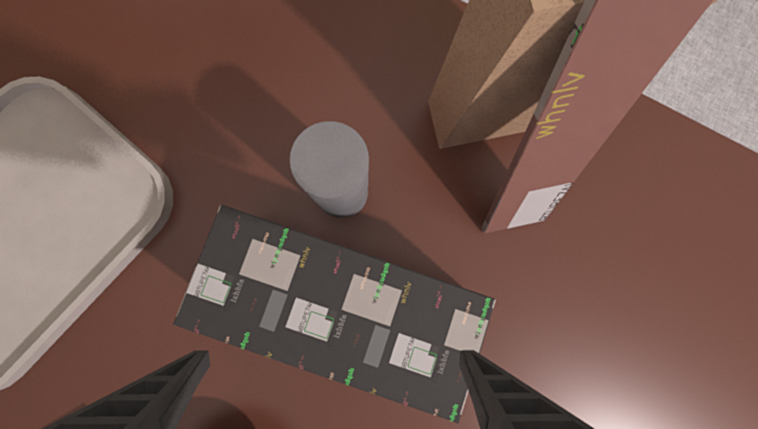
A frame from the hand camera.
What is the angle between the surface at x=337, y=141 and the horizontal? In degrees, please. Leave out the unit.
0
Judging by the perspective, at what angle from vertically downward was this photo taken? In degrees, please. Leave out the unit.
6
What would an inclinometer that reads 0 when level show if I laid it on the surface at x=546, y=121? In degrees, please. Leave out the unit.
69
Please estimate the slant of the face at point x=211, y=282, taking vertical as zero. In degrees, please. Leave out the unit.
90
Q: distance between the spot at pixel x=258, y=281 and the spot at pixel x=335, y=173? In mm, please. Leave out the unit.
67
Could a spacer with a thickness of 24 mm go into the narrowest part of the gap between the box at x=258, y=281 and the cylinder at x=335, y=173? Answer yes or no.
no
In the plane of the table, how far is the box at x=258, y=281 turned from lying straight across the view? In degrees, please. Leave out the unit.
19
